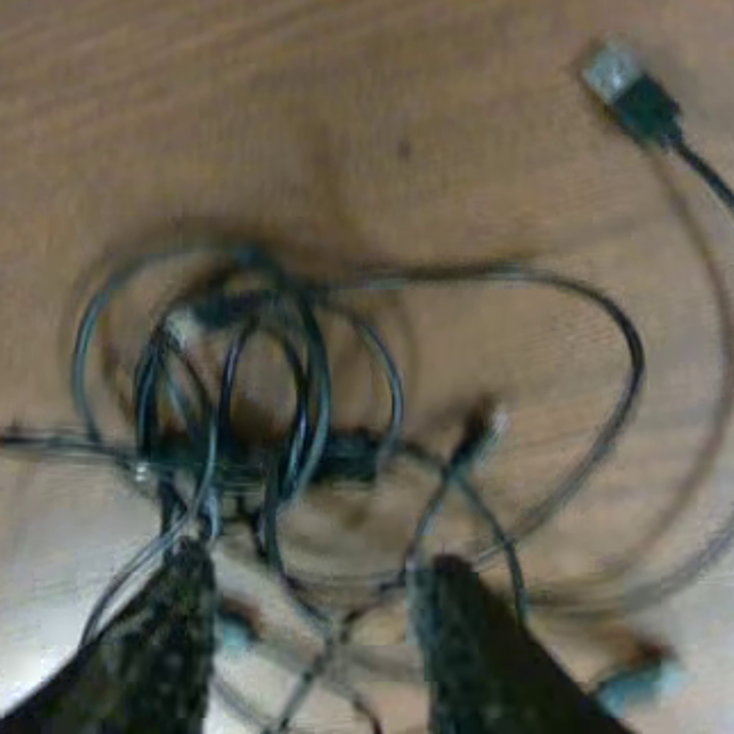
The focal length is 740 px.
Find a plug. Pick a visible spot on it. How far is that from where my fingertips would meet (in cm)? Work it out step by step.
Where the fingertips would meet: at (326, 588), depth ≈ 9.5 cm
Plug: at (643, 108), depth ≈ 21.7 cm
Forward = object depth − fingertip depth = 21.7 − 9.5 = 12.2 cm
Right of the fingertips ≈ 9.2 cm
Down from the fingertips ≈ -9.8 cm
Total distance = √(forward² + right² + down²) = √(12.2² + 9.2² + (-9.8)²) = 18.2 cm
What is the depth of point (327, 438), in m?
0.252
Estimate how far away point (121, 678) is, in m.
0.062
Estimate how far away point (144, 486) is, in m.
0.270
